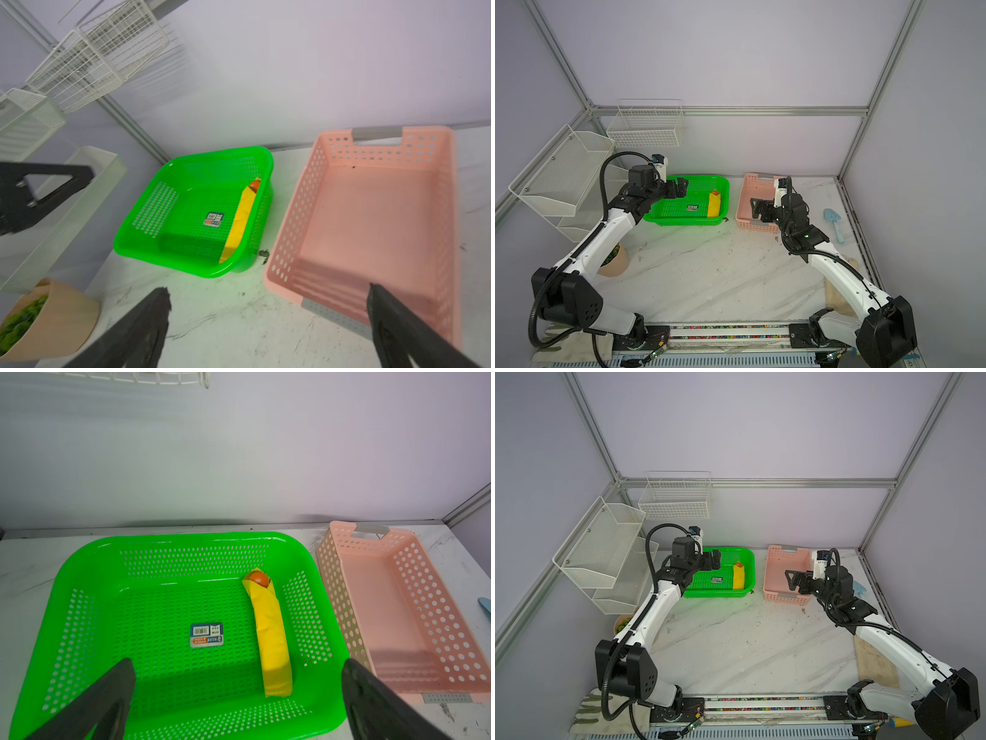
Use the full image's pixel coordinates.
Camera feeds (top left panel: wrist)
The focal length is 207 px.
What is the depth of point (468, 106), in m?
0.39
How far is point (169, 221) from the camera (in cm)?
57.3
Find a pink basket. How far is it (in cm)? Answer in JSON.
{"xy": [305, 203], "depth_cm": 38.4}
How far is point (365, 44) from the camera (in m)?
0.36
